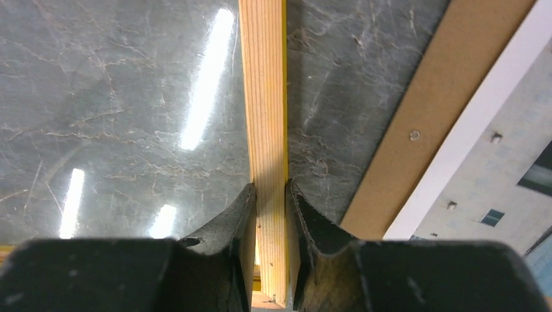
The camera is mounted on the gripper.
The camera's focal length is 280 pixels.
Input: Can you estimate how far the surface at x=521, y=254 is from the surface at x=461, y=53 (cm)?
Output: around 12.1cm
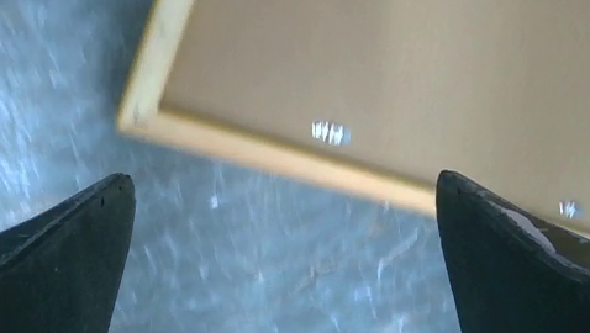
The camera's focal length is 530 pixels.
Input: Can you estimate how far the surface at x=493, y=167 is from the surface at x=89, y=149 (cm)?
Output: around 25.4cm
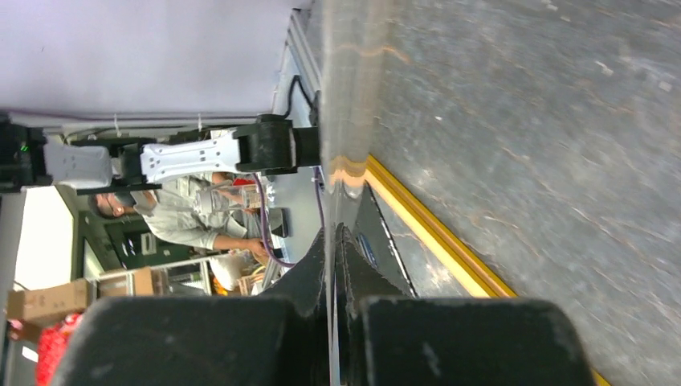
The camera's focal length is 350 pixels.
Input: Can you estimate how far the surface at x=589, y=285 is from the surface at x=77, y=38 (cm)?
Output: around 80.8cm
